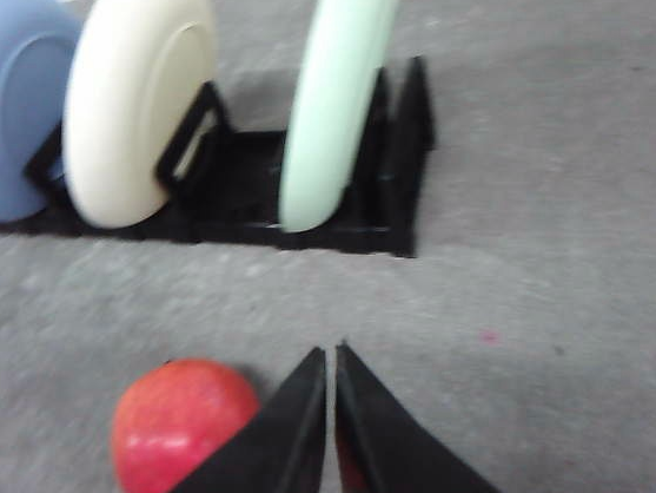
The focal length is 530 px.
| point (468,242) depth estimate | 35 cm. |
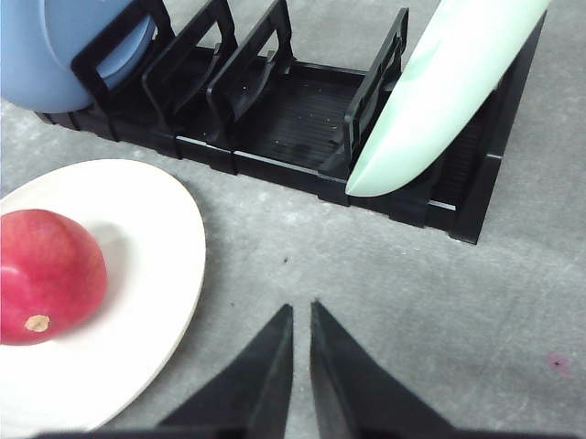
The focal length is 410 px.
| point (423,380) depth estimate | 22 cm. |
